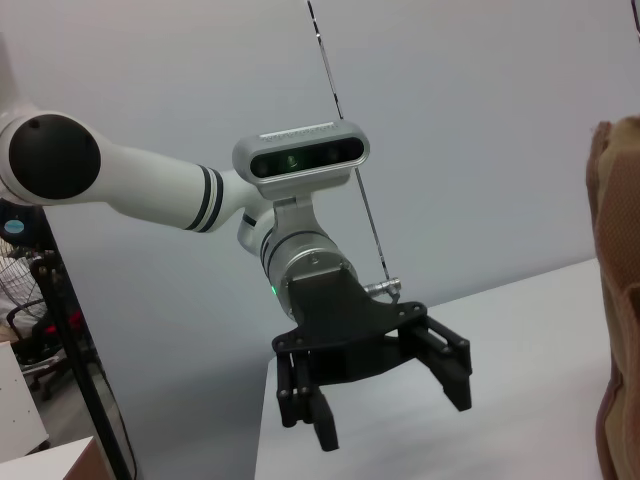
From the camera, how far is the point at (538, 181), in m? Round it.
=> Approx. 0.87 m.
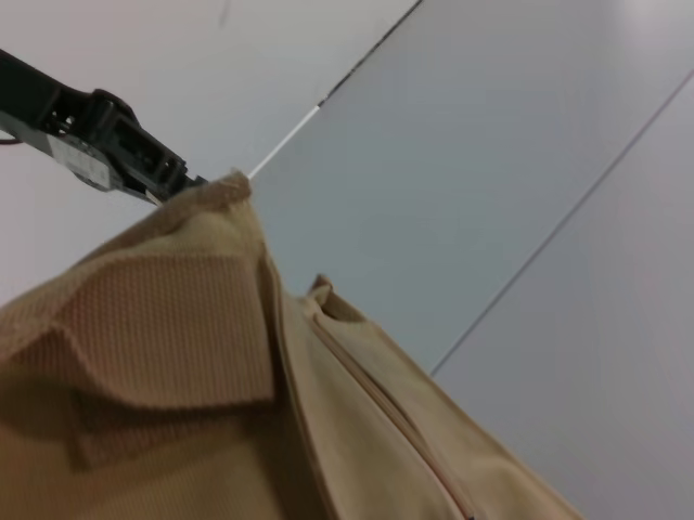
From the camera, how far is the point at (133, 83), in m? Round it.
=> Approx. 0.75 m.
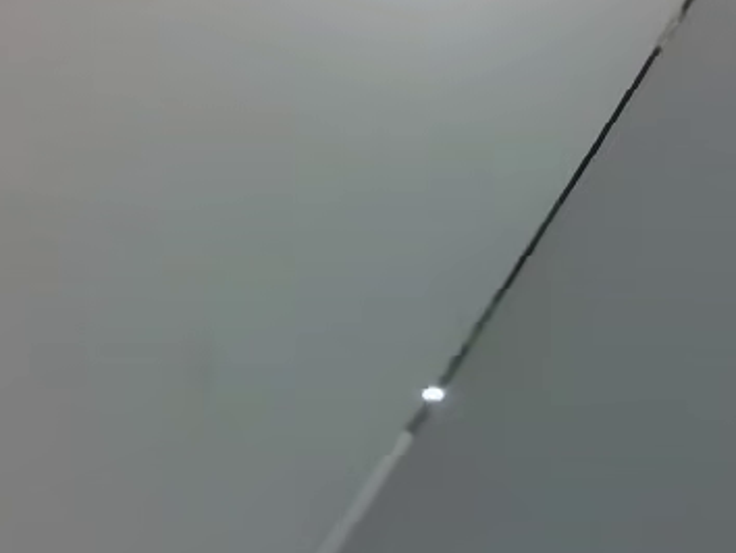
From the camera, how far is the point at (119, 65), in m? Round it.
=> Approx. 0.83 m.
